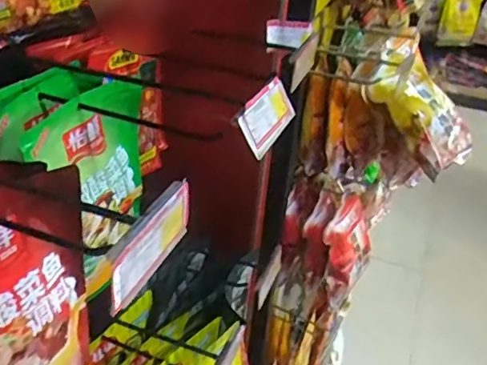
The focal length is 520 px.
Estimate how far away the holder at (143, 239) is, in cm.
32.5
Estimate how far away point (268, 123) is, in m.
0.467
